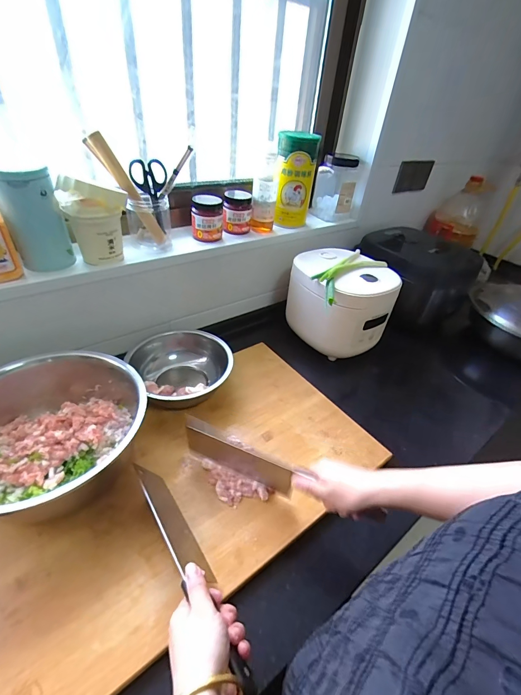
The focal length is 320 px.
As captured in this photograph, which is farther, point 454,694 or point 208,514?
point 208,514

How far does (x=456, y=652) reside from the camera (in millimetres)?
147

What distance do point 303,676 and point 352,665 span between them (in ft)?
0.412

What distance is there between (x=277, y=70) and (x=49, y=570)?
1.055 meters

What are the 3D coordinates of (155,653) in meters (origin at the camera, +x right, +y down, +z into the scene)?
(-0.114, 0.332, 0.348)

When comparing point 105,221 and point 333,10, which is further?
point 333,10

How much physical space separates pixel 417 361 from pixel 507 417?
242 millimetres

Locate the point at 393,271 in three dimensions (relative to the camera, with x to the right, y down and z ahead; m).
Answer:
(0.308, -0.175, 0.743)

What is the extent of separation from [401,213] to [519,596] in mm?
1098

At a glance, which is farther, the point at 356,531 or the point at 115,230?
the point at 115,230

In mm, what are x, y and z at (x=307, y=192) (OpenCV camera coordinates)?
(114, -380, 785)

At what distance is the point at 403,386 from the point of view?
2.981 ft

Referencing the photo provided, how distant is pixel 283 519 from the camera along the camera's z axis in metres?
0.468

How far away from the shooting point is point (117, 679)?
331mm

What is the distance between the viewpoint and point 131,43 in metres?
0.607

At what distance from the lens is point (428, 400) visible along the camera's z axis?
857 millimetres

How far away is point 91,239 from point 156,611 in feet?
1.841

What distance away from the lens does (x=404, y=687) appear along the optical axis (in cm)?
14.4

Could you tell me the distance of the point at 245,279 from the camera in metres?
0.817

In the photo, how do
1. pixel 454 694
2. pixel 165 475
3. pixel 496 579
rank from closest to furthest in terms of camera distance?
pixel 454 694, pixel 496 579, pixel 165 475

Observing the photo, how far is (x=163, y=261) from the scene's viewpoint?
25.85 inches

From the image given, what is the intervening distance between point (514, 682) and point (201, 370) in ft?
2.005

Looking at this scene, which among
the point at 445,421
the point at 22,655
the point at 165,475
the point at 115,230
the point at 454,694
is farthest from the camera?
the point at 445,421
